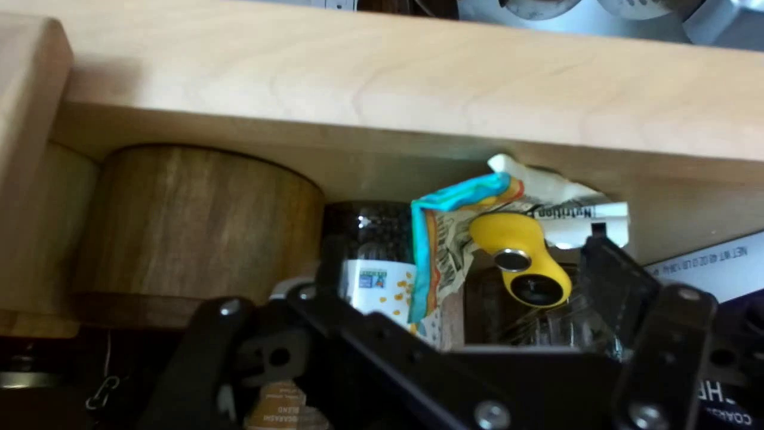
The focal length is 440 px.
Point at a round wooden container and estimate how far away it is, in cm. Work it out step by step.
Location: (197, 221)
Edges: (186, 320), (212, 149)
Span in the image = √((212 − 186)² + (320 − 149)²) = 173 px
Actual span ≈ 6.0 cm
Depth = focal length × actual span / span in the image = 440 × 6.0 / 173 = 15.3 cm
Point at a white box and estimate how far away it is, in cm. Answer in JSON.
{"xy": [712, 270], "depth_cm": 24.5}
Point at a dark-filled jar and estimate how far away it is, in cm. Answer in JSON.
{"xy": [379, 236], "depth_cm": 20.9}
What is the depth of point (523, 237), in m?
0.185
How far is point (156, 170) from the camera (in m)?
0.155
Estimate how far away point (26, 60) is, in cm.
10.6
